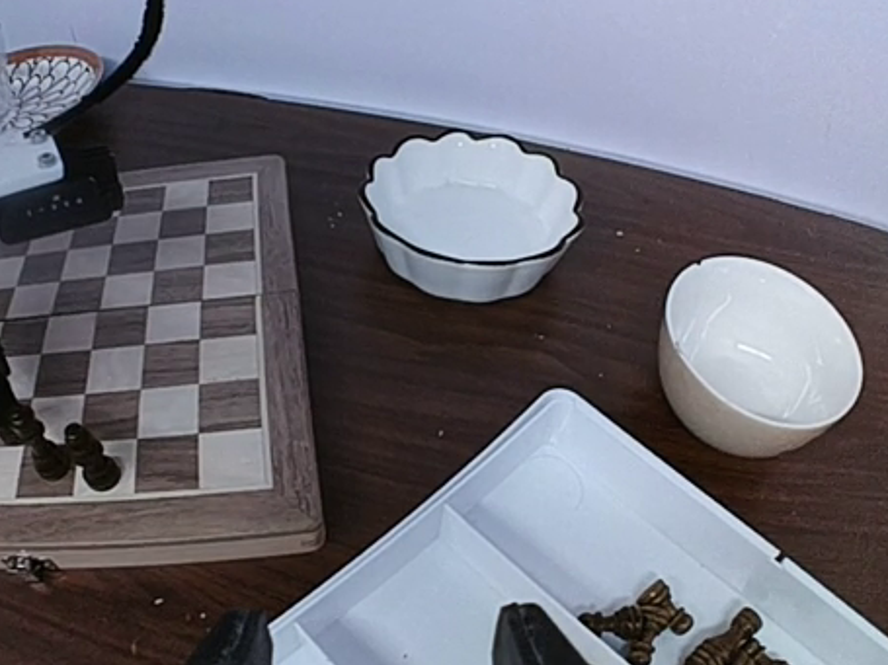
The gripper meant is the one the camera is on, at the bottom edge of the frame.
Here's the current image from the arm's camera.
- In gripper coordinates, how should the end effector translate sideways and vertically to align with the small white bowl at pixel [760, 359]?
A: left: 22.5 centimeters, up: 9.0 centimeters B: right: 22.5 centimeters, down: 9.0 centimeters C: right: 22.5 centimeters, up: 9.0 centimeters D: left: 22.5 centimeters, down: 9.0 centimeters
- B
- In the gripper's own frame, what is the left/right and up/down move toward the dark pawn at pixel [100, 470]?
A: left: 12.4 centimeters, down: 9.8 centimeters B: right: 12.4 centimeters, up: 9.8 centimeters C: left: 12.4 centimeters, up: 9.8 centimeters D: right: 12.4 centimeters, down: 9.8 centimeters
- A
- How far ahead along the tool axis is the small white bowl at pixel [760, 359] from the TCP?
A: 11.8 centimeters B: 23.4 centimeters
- B
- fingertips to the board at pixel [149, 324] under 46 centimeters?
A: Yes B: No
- A
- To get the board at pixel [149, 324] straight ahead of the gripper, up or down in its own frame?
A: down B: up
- A
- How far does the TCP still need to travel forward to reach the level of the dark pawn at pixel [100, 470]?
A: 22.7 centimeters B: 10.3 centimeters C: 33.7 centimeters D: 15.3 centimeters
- D
